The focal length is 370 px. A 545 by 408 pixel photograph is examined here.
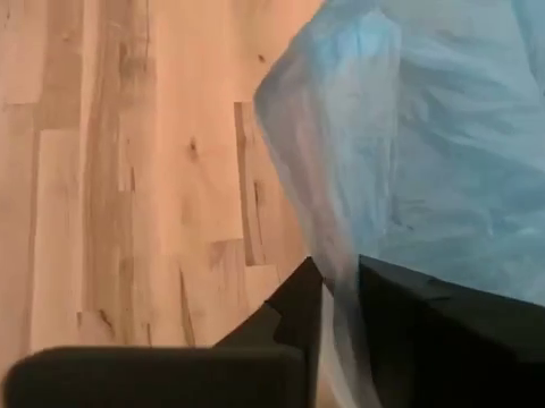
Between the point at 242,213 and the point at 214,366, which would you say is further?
the point at 242,213

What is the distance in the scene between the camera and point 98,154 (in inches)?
16.98

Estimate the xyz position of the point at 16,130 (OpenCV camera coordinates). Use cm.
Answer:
(-29.1, -8.4, 43.8)

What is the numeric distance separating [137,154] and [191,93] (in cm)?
9.7

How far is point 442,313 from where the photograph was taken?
0.061m

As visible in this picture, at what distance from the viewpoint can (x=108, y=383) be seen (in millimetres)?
37

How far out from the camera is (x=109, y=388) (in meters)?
0.037

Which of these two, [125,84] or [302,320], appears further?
[125,84]

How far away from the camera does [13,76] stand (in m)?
0.454

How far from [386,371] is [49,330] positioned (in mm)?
413

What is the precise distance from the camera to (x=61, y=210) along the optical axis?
1.365 ft

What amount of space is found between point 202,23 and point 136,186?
22.5cm

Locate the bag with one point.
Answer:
(445,170)

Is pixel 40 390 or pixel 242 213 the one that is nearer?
pixel 40 390

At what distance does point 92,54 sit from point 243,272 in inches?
12.73

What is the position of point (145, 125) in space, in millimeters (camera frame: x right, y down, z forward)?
(-147, -92, 440)

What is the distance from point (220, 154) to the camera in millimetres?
431

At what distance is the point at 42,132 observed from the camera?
0.437 metres
